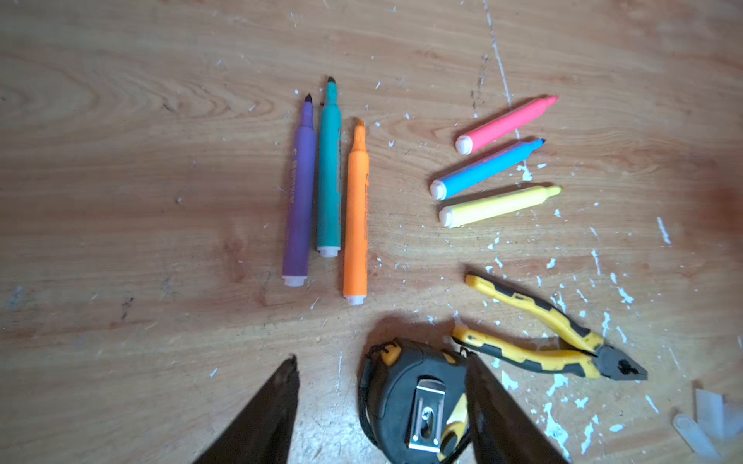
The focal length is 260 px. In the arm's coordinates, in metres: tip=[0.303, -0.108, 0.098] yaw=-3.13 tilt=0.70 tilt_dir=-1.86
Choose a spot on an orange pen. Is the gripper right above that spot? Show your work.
Orange pen: pixel (357, 197)
Going straight down, the gripper lands at: (343, 329)
Error right in the picture ≈ 0.005 m
Error up in the picture ≈ 0.083 m
Picture right, in the arm's axes = (cos(yaw), sin(yaw)) = (cos(-3.13), sin(-3.13)) = (-1.000, -0.012)
Picture up, in the arm's axes = (-sin(yaw), cos(yaw)) = (0.012, -1.000)
Move = error right × picture right + error up × picture up = 0.005 × (-1.000, -0.012) + 0.083 × (0.012, -1.000) = (-0.004, -0.083) m
Target = tip + move = (0.303, -0.108) + (-0.004, -0.083) = (0.299, -0.191) m
Length of the move = √((-0.004)² + (-0.083)²) = 0.083 m
Lined up (within 0.02 m)? 0.083 ≥ 0.02, so no
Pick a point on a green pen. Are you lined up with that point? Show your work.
Green pen: pixel (329, 178)
Going straight down, the gripper lands at: (343, 329)
Error right in the picture ≈ -0.014 m
Error up in the picture ≈ 0.094 m
Picture right, in the arm's axes = (cos(yaw), sin(yaw)) = (cos(-3.13), sin(-3.13)) = (-1.000, -0.012)
Picture up, in the arm's axes = (-sin(yaw), cos(yaw)) = (0.012, -1.000)
Move = error right × picture right + error up × picture up = -0.014 × (-1.000, -0.012) + 0.094 × (0.012, -1.000) = (0.015, -0.094) m
Target = tip + move = (0.303, -0.108) + (0.015, -0.094) = (0.318, -0.202) m
Length of the move = √(0.015² + (-0.094)²) = 0.095 m
Lined up (within 0.02 m)? 0.095 ≥ 0.02, so no
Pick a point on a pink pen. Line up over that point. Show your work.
Pink pen: pixel (493, 129)
Going straight down, the gripper lands at: (343, 329)
Error right in the picture ≈ 0.121 m
Error up in the picture ≈ 0.147 m
Picture right, in the arm's axes = (cos(yaw), sin(yaw)) = (cos(-3.13), sin(-3.13)) = (-1.000, -0.012)
Picture up, in the arm's axes = (-sin(yaw), cos(yaw)) = (0.012, -1.000)
Move = error right × picture right + error up × picture up = 0.121 × (-1.000, -0.012) + 0.147 × (0.012, -1.000) = (-0.119, -0.148) m
Target = tip + move = (0.303, -0.108) + (-0.119, -0.148) = (0.184, -0.256) m
Length of the move = √((-0.119)² + (-0.148)²) = 0.190 m
Already lined up (within 0.02 m)? 0.190 ≥ 0.02, so no
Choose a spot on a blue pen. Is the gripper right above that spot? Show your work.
Blue pen: pixel (447, 186)
Going straight down, the gripper lands at: (343, 329)
Error right in the picture ≈ 0.074 m
Error up in the picture ≈ 0.096 m
Picture right, in the arm's axes = (cos(yaw), sin(yaw)) = (cos(-3.13), sin(-3.13)) = (-1.000, -0.012)
Picture up, in the arm's axes = (-sin(yaw), cos(yaw)) = (0.012, -1.000)
Move = error right × picture right + error up × picture up = 0.074 × (-1.000, -0.012) + 0.096 × (0.012, -1.000) = (-0.073, -0.097) m
Target = tip + move = (0.303, -0.108) + (-0.073, -0.097) = (0.230, -0.205) m
Length of the move = √((-0.073)² + (-0.097)²) = 0.121 m
Lined up (within 0.02 m)? 0.121 ≥ 0.02, so no
